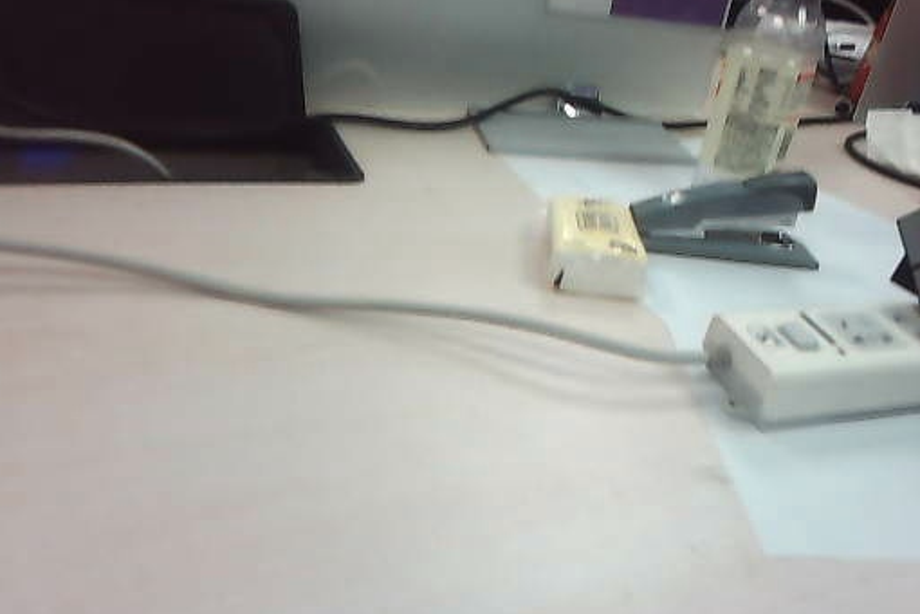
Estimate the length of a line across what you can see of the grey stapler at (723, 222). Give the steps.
True size ≈ 5.0 cm
Opposite edges: (723, 181), (724, 258)
Apparent size = √((724 − 723)² + (258 − 181)²) = 77 px
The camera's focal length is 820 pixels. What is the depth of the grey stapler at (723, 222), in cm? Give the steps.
Depth = focal length × true size ÷ apparent size = 820 × 5.0 ÷ 77 = 53.2 cm
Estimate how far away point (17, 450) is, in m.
0.300
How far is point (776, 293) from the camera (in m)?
0.518
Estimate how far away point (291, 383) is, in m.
0.360
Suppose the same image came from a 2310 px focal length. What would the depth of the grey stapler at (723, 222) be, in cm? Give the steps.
Depth = focal length × true size ÷ apparent size = 2310 × 5.0 ÷ 77 = 150.0 cm
